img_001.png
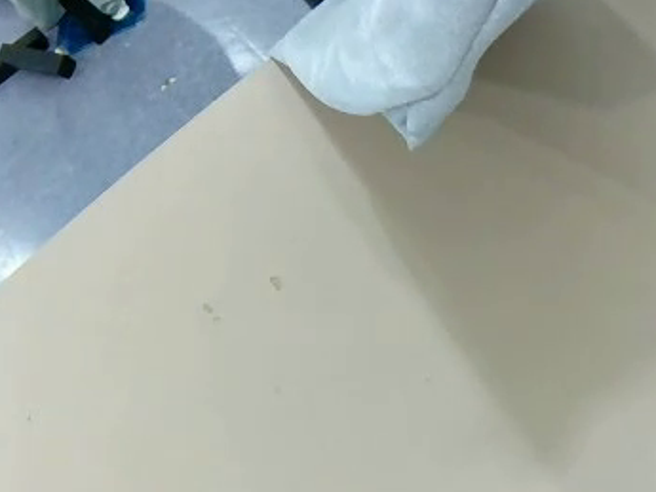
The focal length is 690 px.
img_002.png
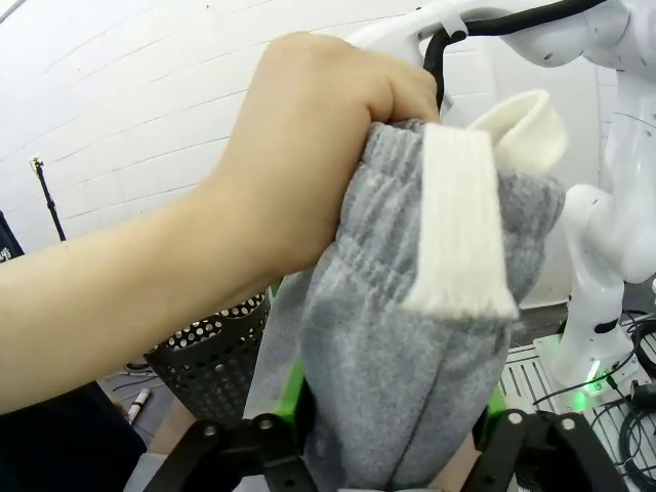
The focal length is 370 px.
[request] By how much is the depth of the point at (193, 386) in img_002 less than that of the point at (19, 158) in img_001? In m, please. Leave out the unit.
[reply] 1.44
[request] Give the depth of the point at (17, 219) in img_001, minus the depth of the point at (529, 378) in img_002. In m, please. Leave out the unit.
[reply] 1.14
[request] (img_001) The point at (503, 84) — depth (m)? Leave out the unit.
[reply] 0.53
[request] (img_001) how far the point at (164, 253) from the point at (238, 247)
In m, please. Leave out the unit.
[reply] 0.07
